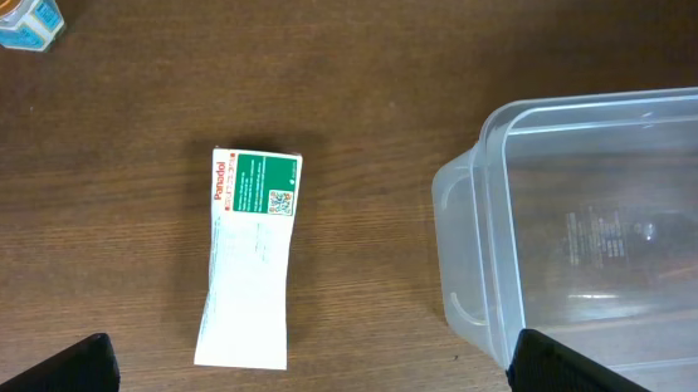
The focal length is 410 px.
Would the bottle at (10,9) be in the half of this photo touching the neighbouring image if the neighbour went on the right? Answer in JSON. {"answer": "no"}
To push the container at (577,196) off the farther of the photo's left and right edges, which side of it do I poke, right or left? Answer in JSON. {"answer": "right"}
